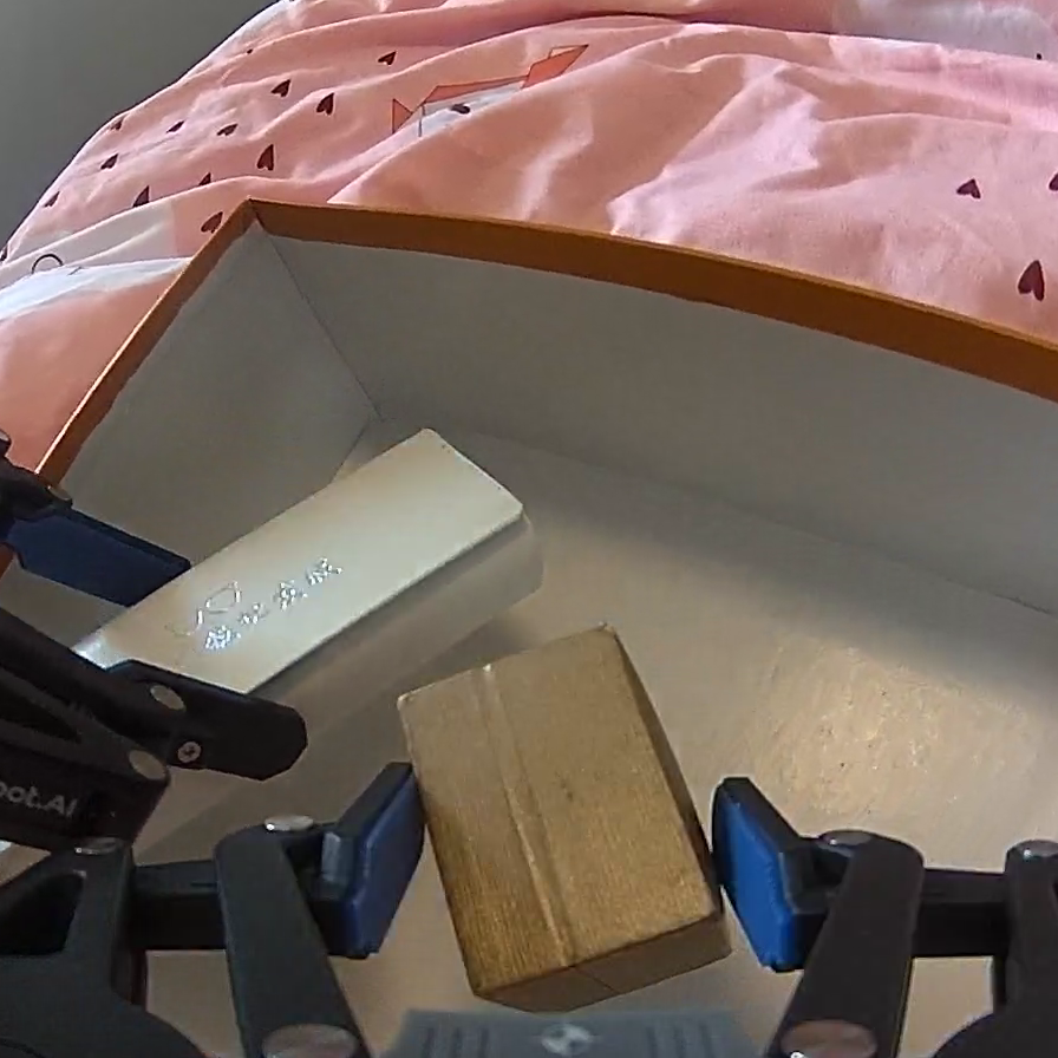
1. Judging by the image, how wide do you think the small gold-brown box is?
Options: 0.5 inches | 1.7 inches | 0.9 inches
1.7 inches
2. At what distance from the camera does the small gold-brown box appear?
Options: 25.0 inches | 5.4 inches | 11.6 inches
5.4 inches
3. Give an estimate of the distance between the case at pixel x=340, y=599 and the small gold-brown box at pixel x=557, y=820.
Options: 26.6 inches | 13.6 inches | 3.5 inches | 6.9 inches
3.5 inches
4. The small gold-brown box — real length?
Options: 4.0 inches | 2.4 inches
2.4 inches
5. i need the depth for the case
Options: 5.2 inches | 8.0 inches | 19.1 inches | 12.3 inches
8.0 inches
